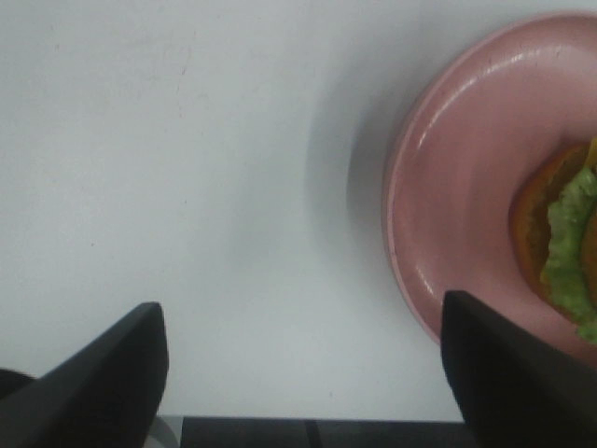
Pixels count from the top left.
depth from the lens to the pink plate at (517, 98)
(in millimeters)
267mm
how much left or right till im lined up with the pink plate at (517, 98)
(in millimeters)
127mm to the right
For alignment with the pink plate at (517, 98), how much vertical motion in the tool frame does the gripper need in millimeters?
35mm up
